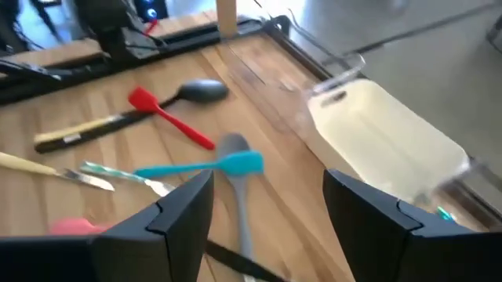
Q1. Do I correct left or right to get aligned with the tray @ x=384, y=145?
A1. right

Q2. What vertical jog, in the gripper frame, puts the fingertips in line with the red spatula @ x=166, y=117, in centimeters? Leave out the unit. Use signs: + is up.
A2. -7.1

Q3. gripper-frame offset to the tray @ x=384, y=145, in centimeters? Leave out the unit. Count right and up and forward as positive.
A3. 22.0, -10.7, 30.8

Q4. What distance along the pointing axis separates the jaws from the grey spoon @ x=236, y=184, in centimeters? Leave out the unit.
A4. 23.4

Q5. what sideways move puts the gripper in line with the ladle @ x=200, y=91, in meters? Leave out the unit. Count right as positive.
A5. -0.105

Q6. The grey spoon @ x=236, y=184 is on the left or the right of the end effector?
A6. left

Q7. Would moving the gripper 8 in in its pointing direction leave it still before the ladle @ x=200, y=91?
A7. yes

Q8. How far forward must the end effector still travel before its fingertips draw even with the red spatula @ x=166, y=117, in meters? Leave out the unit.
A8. 0.354

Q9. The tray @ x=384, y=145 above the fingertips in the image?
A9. yes

